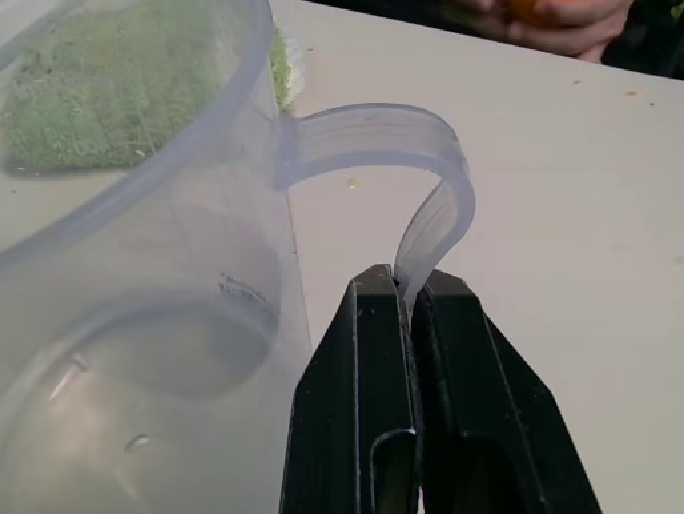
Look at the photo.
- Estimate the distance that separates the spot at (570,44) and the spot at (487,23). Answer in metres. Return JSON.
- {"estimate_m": 0.073}
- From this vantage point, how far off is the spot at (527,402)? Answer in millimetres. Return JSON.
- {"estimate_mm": 65}
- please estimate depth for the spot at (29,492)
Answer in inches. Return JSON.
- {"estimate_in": 5.3}
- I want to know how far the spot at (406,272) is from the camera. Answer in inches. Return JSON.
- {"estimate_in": 3.2}
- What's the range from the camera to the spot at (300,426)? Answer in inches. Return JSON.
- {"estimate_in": 2.4}
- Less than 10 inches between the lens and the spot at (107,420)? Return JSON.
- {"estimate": true}
